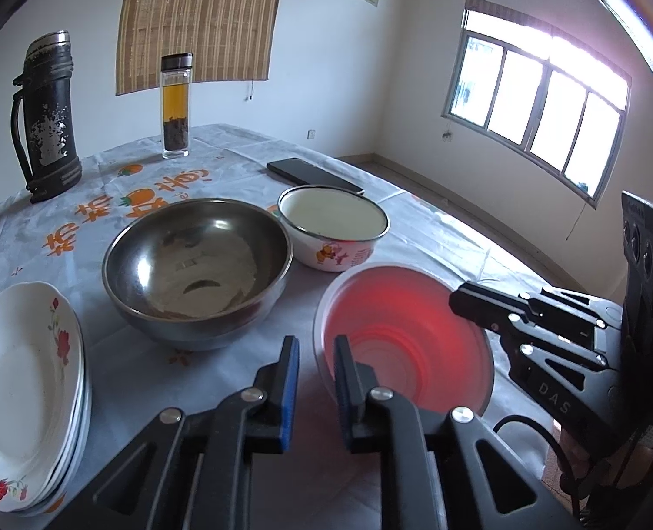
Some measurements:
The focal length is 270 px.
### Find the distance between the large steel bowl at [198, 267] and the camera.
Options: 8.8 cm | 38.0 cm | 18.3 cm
18.3 cm

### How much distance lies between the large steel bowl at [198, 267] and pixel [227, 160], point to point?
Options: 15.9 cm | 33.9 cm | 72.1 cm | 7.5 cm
33.9 cm

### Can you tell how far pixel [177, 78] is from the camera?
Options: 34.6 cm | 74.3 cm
34.6 cm

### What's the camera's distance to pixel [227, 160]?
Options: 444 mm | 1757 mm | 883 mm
444 mm

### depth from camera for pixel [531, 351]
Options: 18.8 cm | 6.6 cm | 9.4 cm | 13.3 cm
9.4 cm

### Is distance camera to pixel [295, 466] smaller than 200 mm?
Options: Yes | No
Yes

